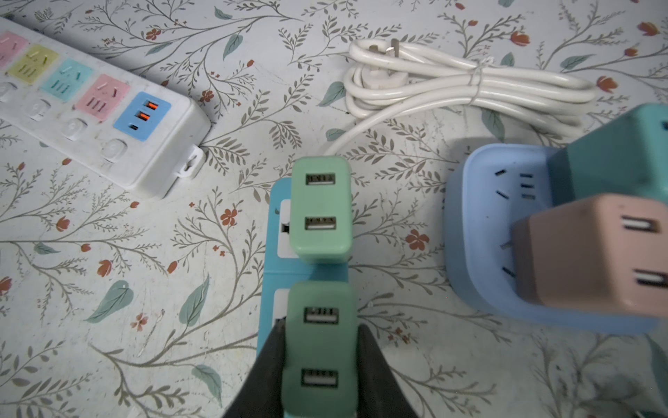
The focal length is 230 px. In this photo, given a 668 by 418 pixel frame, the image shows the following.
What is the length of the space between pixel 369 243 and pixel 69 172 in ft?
0.845

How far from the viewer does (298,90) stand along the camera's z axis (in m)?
0.211

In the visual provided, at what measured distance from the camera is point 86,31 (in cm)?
25.5

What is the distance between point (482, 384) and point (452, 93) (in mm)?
174

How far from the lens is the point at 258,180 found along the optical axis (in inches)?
7.33

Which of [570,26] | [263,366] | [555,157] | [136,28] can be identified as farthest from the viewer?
[136,28]

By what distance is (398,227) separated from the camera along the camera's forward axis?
0.167 meters

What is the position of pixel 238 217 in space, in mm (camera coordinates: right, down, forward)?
(-63, 10, 178)

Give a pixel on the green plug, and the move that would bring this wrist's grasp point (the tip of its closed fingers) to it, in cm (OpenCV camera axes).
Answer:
(320, 361), offset (0.1, -0.1, -1.5)

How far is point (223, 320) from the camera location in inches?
6.17

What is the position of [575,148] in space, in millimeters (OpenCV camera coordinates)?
(134, -27, 123)

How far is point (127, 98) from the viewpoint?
18.2 centimetres

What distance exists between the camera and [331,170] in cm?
10.0

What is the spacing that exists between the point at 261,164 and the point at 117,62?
19.5 centimetres

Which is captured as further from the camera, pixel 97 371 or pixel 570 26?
pixel 570 26

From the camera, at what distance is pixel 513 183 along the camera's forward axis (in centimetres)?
13.9

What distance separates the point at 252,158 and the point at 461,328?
18.5cm

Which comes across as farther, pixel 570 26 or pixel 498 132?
pixel 570 26
